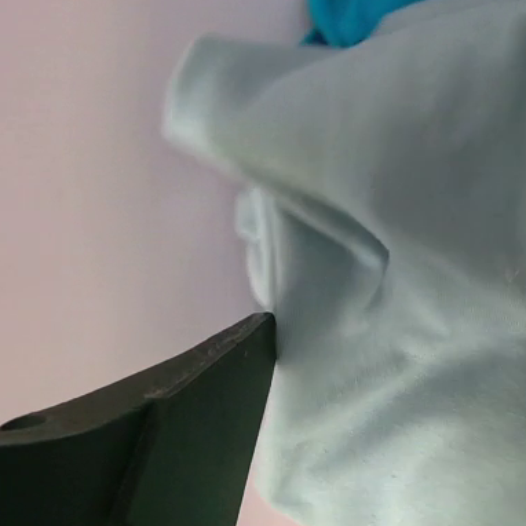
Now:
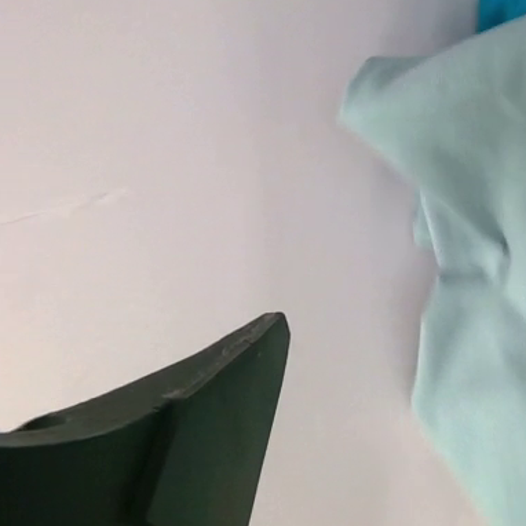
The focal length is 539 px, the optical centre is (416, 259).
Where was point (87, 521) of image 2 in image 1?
on the gripper
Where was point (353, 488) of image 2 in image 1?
hidden
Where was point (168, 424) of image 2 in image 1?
on the gripper
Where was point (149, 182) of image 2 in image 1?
out of view
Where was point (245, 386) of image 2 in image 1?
on the gripper
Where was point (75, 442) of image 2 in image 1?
on the gripper
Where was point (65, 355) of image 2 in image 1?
out of view
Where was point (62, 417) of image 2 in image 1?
on the gripper
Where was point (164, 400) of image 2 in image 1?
on the gripper
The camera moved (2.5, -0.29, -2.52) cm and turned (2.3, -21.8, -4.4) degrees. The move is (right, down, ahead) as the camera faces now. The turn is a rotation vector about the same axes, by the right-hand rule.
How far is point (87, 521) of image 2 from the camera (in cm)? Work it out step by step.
Same point in image 1: it moves with the camera, so can't triangulate
Depth ≈ 6.2 cm
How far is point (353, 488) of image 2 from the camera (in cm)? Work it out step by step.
Same point in image 1: hidden, so can't triangulate
Depth ≈ 27.2 cm
